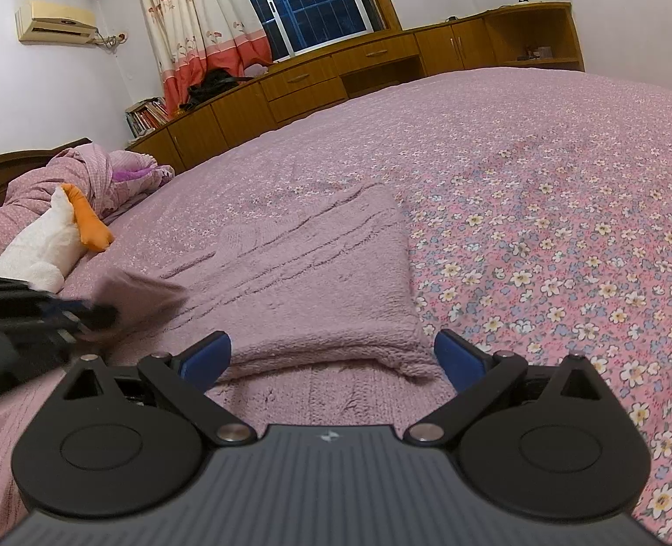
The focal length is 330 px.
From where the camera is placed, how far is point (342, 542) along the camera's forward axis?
0.03m

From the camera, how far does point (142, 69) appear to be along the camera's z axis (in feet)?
6.61

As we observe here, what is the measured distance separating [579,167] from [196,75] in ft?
8.29

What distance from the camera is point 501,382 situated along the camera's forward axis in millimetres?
71

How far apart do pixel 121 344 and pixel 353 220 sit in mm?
212

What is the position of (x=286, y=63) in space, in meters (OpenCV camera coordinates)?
(-0.364, -1.541, 2.016)

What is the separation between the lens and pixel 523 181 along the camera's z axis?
0.708 feet

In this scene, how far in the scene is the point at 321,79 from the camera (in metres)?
1.91

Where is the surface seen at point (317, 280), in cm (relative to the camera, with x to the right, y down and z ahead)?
(-1.1, 0.5, 19.5)

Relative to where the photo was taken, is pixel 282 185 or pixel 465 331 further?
pixel 282 185

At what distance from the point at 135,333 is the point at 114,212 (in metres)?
1.22

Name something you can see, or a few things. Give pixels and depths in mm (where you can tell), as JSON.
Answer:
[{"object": "curtained window", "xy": [314, 16]}, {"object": "orange beak", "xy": [91, 225], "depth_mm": 684}, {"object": "bunched pink quilt", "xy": [84, 173], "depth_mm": 905}, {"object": "flowered bedspread", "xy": [550, 211], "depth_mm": 175}, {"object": "mauve knitted sweater", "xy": [314, 273], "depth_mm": 204}]

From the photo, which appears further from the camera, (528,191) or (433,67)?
(433,67)

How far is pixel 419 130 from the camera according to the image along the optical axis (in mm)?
432

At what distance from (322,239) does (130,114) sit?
111.76 inches

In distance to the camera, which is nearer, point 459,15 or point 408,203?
point 408,203

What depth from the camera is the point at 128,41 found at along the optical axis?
1.86 meters

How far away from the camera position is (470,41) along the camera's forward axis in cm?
157.2
